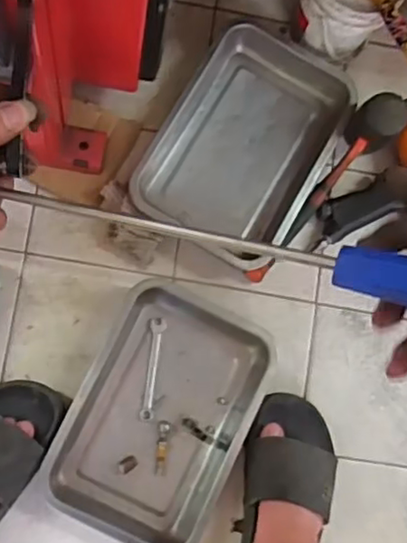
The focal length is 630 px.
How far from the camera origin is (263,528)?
737 mm

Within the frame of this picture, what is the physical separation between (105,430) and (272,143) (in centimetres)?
46.5

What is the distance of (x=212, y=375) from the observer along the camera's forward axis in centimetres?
84.3

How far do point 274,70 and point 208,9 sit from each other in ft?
0.441

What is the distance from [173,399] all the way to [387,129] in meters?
0.453

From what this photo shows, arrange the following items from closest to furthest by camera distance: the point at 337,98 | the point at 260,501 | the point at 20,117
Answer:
the point at 20,117 → the point at 260,501 → the point at 337,98

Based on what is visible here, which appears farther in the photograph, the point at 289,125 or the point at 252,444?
the point at 289,125

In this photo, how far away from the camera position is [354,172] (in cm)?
92.6

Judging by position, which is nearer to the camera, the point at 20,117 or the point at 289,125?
the point at 20,117

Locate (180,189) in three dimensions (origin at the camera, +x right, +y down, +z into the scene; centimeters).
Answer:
(-3.2, -11.3, 87.4)

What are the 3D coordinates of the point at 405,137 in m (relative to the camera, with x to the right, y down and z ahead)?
(0.279, -0.184, 0.905)

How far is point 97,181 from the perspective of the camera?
865 mm

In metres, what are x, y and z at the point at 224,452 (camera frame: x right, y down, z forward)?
(0.027, 0.233, 0.796)

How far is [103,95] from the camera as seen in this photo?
2.940ft

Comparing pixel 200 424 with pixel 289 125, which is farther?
pixel 289 125

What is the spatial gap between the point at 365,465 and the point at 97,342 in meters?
0.398

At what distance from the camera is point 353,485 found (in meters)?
0.836

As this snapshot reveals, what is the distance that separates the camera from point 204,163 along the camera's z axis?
0.886 m

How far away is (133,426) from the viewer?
31.88 inches

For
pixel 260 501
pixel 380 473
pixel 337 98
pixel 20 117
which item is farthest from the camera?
pixel 337 98

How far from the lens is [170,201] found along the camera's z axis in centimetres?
86.5

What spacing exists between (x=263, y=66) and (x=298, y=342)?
40.2 cm

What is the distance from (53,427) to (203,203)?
36.4cm
